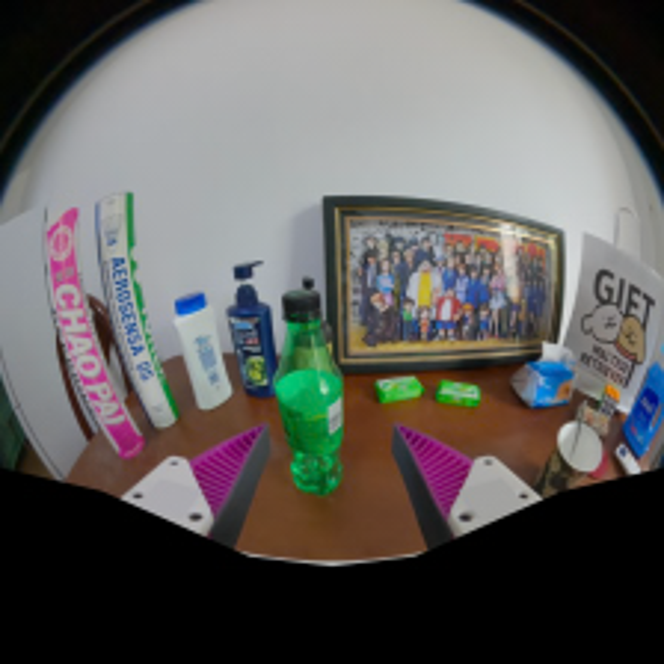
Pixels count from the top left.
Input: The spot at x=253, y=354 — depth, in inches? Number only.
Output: 16.7
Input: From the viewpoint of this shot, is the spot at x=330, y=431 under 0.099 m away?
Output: no
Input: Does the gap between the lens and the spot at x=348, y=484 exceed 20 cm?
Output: yes
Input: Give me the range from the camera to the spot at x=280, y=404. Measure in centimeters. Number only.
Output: 22.7
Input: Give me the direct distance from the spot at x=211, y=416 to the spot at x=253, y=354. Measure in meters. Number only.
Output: 0.142
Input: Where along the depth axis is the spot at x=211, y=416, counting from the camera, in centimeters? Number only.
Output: 41.3
